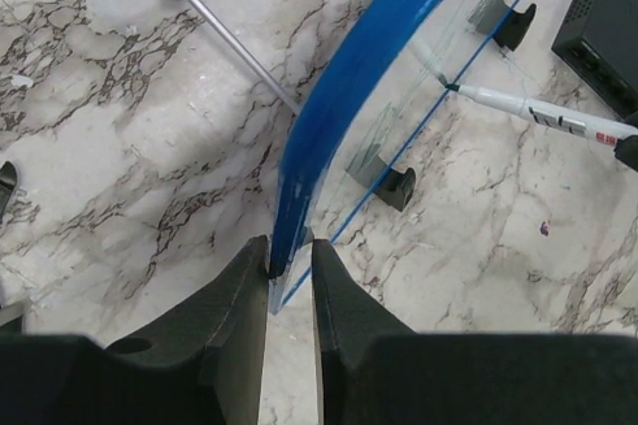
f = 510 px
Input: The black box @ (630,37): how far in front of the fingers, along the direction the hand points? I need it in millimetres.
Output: 225 millimetres
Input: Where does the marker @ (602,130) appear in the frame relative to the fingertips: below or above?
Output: Above
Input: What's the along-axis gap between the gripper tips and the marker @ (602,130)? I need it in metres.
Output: 0.072 metres
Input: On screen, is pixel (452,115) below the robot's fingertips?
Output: Nope
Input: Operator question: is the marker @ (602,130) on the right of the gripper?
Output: Yep
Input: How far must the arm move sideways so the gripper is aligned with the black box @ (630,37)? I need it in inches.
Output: Right 9.0 inches
